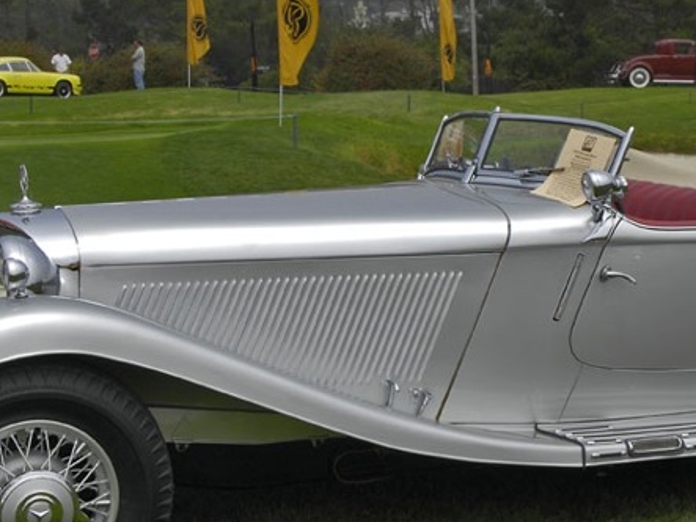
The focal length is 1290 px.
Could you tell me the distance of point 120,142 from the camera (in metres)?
20.9

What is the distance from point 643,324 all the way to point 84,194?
1298cm

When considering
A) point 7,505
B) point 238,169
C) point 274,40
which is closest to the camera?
point 7,505

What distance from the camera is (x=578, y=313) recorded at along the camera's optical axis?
14.9ft

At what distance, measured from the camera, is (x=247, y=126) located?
878 inches

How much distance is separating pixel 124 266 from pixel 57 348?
491 millimetres

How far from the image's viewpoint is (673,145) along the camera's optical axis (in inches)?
854

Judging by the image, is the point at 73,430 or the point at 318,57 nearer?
the point at 73,430

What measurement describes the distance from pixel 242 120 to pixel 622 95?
1502 centimetres

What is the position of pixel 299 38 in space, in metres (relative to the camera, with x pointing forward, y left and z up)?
(17.49, 0.66, 3.02)

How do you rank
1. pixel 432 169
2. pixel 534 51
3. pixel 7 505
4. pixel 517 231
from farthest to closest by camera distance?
pixel 534 51, pixel 432 169, pixel 517 231, pixel 7 505

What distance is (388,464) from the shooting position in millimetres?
4486

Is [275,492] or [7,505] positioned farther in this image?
[275,492]

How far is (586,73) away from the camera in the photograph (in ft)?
186

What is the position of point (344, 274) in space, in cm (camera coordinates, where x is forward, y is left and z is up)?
(433, 1, -4)

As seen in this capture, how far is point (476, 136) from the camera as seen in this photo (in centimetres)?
524

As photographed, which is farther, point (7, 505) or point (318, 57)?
point (318, 57)

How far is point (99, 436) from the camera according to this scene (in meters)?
3.85

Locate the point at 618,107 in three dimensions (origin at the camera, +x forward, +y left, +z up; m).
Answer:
(32.03, -6.79, 3.85)

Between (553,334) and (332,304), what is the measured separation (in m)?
0.80

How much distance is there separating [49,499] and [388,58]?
4597cm

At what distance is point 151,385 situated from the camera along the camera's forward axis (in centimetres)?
417

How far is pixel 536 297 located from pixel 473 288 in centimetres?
23
